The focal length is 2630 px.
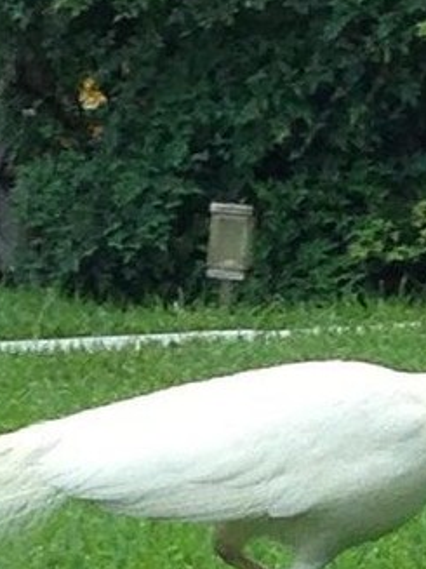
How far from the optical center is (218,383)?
508 cm

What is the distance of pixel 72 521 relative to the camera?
249 inches

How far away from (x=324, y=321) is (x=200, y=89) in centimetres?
125

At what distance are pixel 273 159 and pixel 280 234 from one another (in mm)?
310

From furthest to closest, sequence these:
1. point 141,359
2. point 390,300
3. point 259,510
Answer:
point 390,300, point 141,359, point 259,510

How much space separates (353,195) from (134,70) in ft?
3.23

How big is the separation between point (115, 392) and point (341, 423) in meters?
3.01

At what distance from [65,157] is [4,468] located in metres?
5.63

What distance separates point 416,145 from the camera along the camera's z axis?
10.2 metres

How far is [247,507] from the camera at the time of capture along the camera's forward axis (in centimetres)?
483

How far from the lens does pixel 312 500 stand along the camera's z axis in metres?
4.81

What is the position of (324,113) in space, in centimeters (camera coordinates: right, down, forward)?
(43, -65, 1014)

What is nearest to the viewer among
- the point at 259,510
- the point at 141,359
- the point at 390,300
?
the point at 259,510

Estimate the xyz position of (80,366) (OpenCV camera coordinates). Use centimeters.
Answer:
(-42, 26, 835)

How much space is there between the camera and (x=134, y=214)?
10.2 m

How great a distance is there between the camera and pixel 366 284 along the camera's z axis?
33.4ft

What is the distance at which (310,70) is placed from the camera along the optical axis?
396 inches

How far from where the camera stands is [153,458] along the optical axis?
4.83 m

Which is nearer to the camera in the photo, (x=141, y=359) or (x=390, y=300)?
(x=141, y=359)

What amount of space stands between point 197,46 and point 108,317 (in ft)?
3.90

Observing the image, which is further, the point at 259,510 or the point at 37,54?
the point at 37,54

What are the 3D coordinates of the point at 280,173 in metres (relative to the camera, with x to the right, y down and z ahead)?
(0.27, -0.43, 10.32)

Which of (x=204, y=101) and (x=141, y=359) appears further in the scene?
(x=204, y=101)
